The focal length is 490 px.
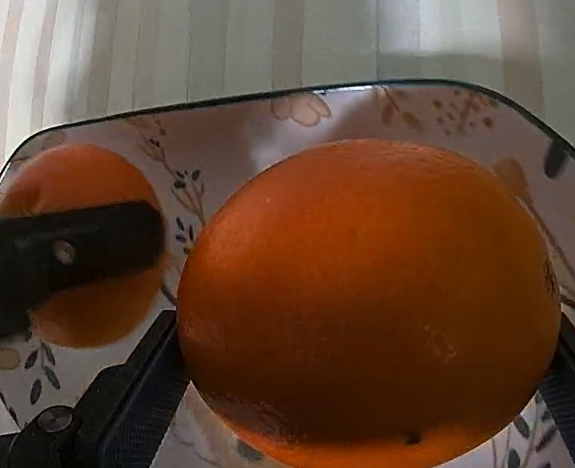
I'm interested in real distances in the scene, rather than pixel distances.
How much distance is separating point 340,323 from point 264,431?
3.1 cm

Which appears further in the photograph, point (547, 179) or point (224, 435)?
point (224, 435)

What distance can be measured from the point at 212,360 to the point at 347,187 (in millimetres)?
42

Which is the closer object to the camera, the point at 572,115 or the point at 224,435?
the point at 572,115

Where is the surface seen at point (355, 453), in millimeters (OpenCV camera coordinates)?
(12, 43, 89)

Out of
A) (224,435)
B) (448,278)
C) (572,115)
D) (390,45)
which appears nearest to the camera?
(448,278)

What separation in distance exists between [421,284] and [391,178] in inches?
0.78

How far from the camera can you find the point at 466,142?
0.136m

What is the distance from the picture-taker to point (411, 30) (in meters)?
0.160

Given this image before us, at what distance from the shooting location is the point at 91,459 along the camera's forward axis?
0.234 feet

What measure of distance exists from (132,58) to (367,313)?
173 millimetres

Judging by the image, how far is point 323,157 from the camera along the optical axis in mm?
95

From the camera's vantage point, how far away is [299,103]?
148mm

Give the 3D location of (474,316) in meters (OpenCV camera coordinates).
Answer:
(0.031, 0.015, 0.080)

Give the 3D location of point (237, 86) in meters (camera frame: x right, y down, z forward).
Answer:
(-0.020, -0.056, 0.185)

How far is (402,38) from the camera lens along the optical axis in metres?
0.161

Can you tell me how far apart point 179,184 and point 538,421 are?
15.1 centimetres

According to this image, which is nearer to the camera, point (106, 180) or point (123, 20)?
point (106, 180)

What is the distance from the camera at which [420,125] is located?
140mm

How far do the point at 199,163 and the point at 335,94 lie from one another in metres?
0.059

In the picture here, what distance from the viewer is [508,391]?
0.084 m

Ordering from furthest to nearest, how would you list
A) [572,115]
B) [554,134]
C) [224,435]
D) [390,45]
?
[224,435]
[390,45]
[572,115]
[554,134]

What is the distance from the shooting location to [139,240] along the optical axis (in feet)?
0.454
